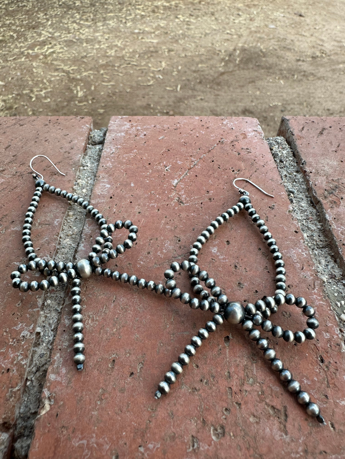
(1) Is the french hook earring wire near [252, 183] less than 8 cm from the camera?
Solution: no
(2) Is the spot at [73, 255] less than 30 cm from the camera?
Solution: yes
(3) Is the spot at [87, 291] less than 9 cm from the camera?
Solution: no
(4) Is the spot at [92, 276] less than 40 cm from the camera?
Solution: yes
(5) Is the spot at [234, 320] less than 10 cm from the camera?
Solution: no
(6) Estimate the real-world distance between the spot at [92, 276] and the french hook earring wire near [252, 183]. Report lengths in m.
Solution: I'd say 0.08 m.
